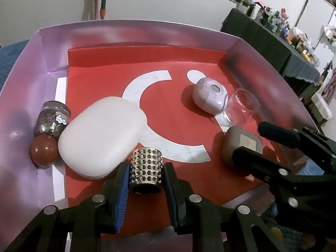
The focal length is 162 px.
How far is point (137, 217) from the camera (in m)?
0.109
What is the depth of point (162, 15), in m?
0.974
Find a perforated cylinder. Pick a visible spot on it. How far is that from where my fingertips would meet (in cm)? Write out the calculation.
Where the fingertips would meet: at (144, 168), depth ≈ 13.1 cm
Perforated cylinder: at (147, 169), depth ≈ 10.7 cm
Ahead = object depth - fingertip depth = 10.7 - 13.1 = -2.4 cm
Right of the fingertips ≈ 0.2 cm
Down from the fingertips ≈ -0.6 cm
Distance = √(ahead² + right² + down²) = √((-2.4)² + 0.2² + (-0.6)²) = 2.5 cm
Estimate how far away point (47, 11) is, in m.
0.701
